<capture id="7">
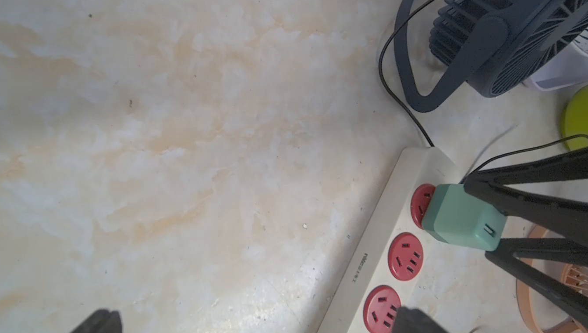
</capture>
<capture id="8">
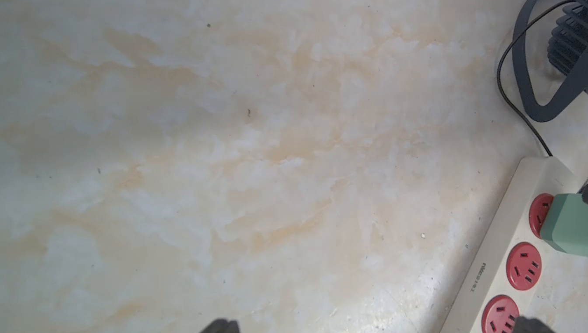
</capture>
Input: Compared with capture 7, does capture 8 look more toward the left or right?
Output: left
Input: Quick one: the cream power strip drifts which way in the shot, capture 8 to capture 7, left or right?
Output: left
